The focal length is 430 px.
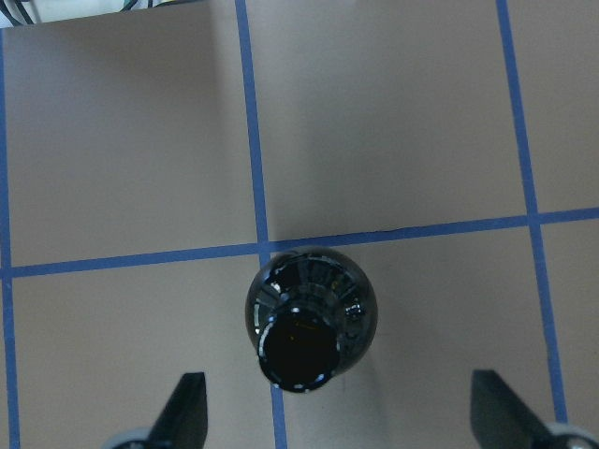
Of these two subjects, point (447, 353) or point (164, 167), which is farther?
point (164, 167)

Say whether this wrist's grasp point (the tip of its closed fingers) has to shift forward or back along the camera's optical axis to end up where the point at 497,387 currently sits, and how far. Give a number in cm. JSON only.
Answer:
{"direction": "back", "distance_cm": 3.0}

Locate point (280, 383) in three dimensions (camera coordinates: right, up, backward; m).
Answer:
(-0.007, -0.050, -0.135)

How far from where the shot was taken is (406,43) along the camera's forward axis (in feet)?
1.32

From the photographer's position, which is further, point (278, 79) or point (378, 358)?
point (278, 79)

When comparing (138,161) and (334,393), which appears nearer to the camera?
(334,393)

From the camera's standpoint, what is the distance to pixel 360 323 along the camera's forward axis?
0.22 m

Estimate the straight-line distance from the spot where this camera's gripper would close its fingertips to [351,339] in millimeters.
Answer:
58

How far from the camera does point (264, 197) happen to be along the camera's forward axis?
0.40 metres

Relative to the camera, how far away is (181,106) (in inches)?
16.01

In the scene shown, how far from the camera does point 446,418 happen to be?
1.222 feet

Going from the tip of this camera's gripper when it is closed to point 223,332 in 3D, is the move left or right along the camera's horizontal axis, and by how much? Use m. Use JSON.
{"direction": "left", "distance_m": 0.084}

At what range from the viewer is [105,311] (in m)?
0.39

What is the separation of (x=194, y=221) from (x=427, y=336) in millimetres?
232

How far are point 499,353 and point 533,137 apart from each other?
194mm

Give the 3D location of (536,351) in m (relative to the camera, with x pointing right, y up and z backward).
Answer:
(0.202, -0.111, -0.374)

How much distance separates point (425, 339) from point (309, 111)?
229mm

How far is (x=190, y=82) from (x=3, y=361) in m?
0.31

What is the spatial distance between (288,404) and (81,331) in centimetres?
19.8

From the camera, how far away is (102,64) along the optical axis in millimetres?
414

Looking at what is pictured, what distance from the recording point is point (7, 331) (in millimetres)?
396

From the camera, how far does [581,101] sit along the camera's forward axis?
390 millimetres

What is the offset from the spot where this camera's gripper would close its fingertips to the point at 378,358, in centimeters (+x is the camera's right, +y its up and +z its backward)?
(5.4, -6.0, -21.9)

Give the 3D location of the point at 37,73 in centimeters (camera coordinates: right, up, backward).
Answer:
(-25.6, 14.5, -41.6)

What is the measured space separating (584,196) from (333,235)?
22.5 cm
